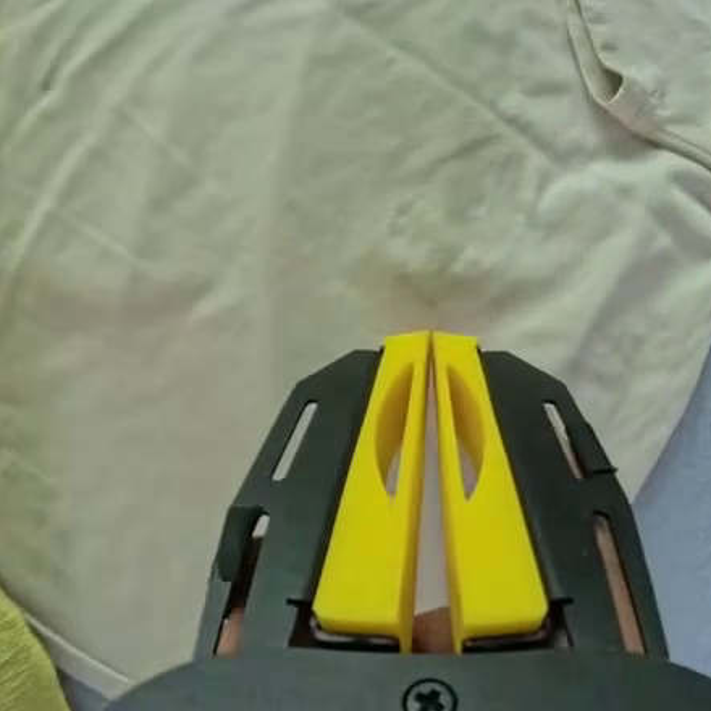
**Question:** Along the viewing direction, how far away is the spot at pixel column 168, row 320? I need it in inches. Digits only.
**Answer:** 9.1

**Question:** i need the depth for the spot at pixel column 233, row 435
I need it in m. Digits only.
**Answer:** 0.234

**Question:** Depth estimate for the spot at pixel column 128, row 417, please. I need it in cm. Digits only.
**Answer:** 23.4

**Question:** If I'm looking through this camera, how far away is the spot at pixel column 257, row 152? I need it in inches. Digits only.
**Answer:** 9.0

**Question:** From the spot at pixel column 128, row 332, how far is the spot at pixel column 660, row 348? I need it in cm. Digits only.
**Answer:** 30.6

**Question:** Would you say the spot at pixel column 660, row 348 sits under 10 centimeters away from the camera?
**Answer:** no

